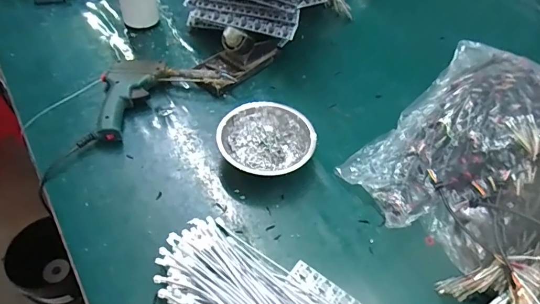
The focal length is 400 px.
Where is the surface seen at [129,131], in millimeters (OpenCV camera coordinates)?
(-205, -30, 584)

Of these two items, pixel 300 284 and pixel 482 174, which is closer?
pixel 300 284

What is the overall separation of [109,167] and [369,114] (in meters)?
0.387

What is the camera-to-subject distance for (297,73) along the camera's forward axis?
67.0 cm

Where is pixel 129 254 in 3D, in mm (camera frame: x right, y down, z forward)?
(-159, 116, 453)

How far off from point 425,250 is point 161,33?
564 millimetres

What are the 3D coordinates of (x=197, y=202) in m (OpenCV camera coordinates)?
(-0.093, 0.064, 0.513)

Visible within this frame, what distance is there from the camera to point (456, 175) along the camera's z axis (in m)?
0.525

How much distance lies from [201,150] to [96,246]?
18.4 centimetres

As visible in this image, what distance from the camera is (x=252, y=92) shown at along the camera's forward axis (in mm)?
642

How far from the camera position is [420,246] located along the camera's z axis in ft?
1.616

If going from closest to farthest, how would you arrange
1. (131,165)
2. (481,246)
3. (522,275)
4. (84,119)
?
1. (522,275)
2. (481,246)
3. (131,165)
4. (84,119)

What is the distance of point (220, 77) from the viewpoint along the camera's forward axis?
0.632 meters

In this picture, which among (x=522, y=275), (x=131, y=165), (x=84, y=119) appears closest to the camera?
(x=522, y=275)

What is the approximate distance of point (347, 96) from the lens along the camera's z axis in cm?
64.3

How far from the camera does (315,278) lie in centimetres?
42.8

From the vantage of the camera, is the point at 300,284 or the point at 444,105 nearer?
the point at 300,284

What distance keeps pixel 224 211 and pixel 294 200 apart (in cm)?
9.2

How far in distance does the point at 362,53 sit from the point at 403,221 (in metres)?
0.359

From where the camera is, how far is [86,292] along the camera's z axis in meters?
0.437

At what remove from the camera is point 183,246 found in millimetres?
449

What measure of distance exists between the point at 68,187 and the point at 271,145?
0.898 feet

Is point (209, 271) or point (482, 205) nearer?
point (209, 271)
